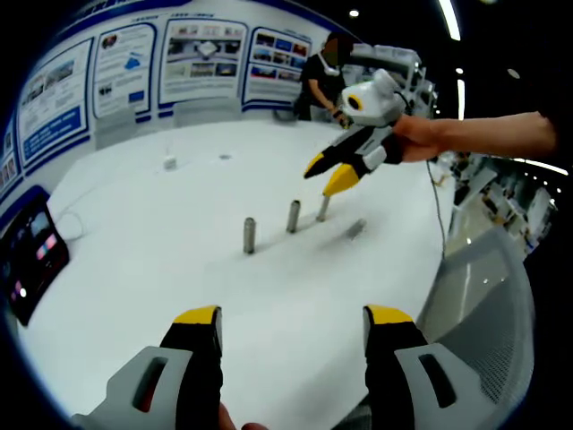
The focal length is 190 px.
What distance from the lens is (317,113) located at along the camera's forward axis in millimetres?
1423

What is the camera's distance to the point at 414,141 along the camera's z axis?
0.218 meters

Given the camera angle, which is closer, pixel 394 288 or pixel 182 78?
pixel 394 288

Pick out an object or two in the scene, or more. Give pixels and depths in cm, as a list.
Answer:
- loose spring (355, 229): 33.0 cm

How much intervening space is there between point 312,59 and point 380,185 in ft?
4.417

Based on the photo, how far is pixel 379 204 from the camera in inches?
17.25

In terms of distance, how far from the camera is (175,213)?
299mm

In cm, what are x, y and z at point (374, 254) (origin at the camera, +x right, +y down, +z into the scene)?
(14.4, 6.0, 29.6)

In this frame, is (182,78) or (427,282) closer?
(427,282)

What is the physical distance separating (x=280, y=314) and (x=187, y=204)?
10.31 inches

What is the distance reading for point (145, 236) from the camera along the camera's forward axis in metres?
0.243

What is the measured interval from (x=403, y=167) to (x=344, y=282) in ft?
2.773

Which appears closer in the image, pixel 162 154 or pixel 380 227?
pixel 380 227

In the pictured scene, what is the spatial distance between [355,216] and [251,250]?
9.14 inches

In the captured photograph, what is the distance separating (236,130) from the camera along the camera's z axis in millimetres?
819

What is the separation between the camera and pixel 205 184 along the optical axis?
0.390 meters

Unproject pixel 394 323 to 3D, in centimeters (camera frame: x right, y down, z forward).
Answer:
(5.3, 5.3, 7.6)

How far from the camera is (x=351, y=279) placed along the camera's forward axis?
0.249m
